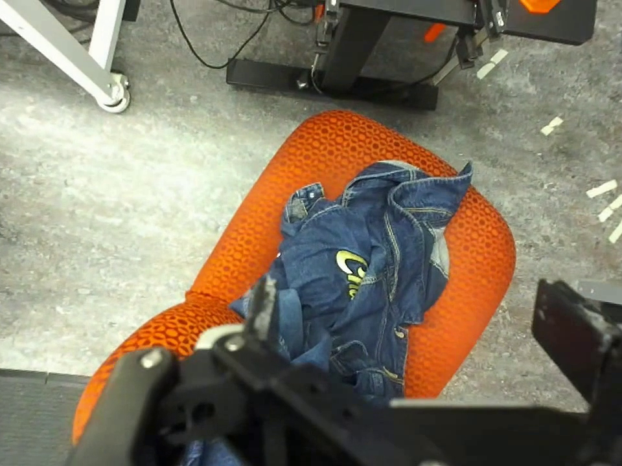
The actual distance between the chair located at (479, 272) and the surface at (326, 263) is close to 30.5 cm.
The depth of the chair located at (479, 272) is 85.5 cm.
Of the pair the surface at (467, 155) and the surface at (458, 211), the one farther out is the surface at (467, 155).
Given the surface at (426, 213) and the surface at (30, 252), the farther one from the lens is the surface at (30, 252).
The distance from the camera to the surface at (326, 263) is 73.6 cm.
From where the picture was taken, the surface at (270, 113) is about 140.4 cm away.
